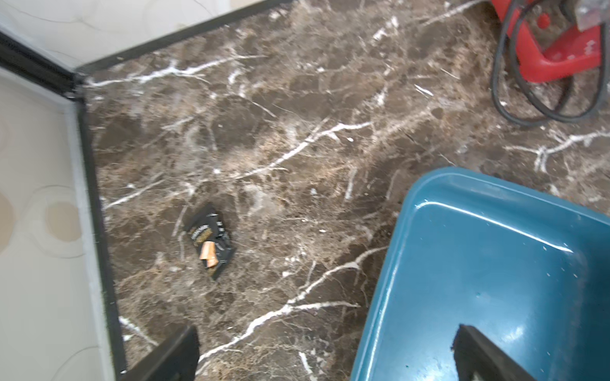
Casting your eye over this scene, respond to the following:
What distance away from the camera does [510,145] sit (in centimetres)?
31.4

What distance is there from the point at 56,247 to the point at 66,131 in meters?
0.185

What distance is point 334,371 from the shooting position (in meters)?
0.309

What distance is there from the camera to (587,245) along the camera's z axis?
26.0 centimetres

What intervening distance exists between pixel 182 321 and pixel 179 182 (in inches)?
6.73

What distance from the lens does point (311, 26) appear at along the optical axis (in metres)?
0.382

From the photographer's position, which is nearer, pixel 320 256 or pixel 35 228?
pixel 320 256

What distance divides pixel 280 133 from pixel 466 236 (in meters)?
0.271

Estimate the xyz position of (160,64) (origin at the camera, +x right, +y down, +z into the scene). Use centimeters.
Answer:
(-21.4, -17.8, 41.1)

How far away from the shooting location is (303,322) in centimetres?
32.3

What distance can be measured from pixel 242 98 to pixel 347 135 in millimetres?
160

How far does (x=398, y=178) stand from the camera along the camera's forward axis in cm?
33.1

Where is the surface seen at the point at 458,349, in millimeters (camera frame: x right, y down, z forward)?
(55, 54, 89)

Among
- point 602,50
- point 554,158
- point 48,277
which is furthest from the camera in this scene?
point 48,277

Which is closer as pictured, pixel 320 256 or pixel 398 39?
pixel 320 256

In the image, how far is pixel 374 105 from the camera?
35.0 cm

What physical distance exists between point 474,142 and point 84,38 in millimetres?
576

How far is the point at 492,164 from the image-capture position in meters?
0.314

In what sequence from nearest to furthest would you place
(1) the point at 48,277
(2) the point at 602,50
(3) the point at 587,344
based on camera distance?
(2) the point at 602,50 < (3) the point at 587,344 < (1) the point at 48,277

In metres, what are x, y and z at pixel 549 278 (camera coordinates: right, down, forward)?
(0.288, 0.097, 0.281)

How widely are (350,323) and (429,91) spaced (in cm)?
30.2

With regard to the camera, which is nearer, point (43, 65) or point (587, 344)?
point (587, 344)

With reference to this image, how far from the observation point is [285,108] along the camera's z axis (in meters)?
0.369
